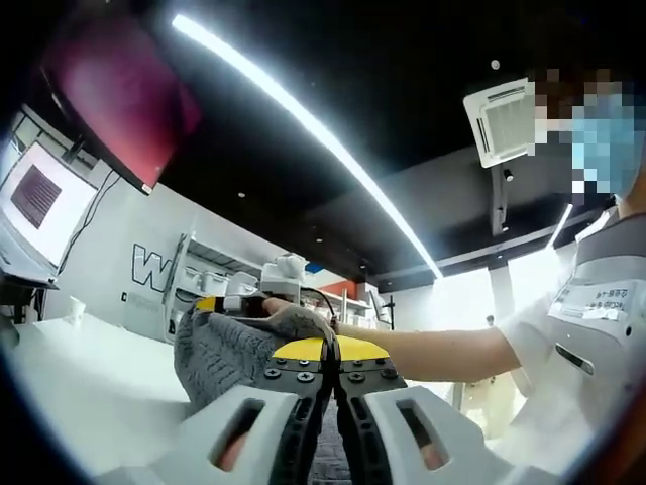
**Less than 5 m from the camera: is that where pixel <170, 269> is? Format: JSON**
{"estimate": true}

**Determine whether pixel <182, 257> is located at a distance greater than 0.8 m from the camera. Format: JSON**
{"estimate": true}

**If I'm looking through this camera, how far away is pixel <287, 177>, in metres? Format: JSON**
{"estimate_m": 2.92}

**Please determine how far apart pixel <488, 177> and pixel <293, 88> are. Measure in metres. Format: JSON**
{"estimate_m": 2.94}

**What's the z-distance of pixel <486, 171> from the camera, in metres? Format: JSON**
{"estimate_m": 2.34}

